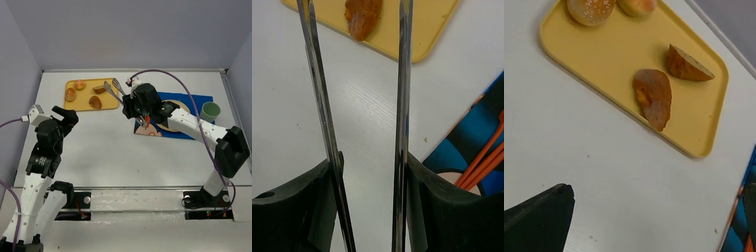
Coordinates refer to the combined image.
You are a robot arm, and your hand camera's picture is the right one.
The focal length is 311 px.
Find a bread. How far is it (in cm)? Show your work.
Pixel: (654, 96)
Endpoints: (652, 69), (652, 128)
Span in pixels = 128 - 69 = 59 px
True span ≈ 8.7 cm
Depth = focal length · true span / span in pixels = 311 · 8.7 / 59 = 45.9 cm
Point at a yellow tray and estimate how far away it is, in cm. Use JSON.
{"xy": [612, 49], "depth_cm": 43.8}
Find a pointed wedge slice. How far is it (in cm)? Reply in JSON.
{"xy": [688, 65], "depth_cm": 47.8}
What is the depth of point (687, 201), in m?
0.465
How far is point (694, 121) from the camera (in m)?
0.513
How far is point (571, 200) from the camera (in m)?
0.153
